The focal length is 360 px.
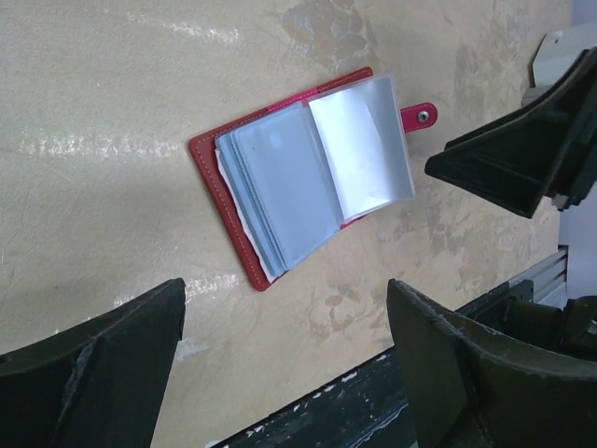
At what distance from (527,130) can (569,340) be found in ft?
0.992

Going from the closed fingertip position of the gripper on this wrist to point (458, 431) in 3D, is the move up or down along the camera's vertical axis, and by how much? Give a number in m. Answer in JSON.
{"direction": "down", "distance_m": 0.022}

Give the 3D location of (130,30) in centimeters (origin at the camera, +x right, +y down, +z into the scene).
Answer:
(-8.6, -9.6, 17.6)

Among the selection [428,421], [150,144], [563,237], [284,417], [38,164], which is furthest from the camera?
[563,237]

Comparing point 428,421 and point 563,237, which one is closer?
point 428,421

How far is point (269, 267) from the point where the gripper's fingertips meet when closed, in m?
0.085

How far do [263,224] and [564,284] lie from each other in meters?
0.708

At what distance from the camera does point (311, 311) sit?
0.895ft

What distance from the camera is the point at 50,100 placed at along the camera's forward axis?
0.158m

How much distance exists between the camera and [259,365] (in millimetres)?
246

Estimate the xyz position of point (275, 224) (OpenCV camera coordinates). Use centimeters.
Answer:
(-1.8, -0.2, 22.6)

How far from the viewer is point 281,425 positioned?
0.851ft

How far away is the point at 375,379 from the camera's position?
1.073ft

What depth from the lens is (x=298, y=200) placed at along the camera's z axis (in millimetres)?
237

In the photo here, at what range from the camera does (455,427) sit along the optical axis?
0.082 m

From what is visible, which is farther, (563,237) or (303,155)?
(563,237)

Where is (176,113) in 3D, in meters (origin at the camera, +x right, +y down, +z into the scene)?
(-0.069, -0.061, 0.195)

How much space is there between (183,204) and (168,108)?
52 millimetres

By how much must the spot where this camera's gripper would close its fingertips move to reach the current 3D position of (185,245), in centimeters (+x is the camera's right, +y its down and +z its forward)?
(-5.9, -1.4, 5.6)

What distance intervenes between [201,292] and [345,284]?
12.5 cm

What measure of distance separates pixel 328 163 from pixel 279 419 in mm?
185

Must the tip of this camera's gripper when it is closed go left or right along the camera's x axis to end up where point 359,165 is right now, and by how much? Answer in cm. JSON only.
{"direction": "right", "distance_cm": 4.8}

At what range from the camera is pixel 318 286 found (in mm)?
275

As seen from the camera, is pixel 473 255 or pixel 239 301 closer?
pixel 239 301

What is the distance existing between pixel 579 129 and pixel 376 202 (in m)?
0.129

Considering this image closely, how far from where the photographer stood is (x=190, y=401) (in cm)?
21.5

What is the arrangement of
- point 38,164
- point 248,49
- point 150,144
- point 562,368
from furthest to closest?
1. point 248,49
2. point 150,144
3. point 38,164
4. point 562,368
